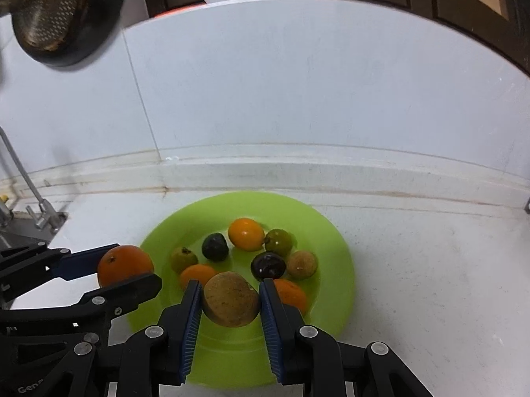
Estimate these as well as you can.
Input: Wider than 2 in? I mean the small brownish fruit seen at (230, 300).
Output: no
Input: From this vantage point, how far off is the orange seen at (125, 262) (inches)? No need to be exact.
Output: roughly 6 in
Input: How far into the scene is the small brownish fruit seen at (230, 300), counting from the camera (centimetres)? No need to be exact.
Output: roughly 10 cm
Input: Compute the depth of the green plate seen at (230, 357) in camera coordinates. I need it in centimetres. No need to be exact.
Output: roughly 17 cm
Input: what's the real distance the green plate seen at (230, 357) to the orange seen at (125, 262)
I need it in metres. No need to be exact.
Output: roughly 0.11 m
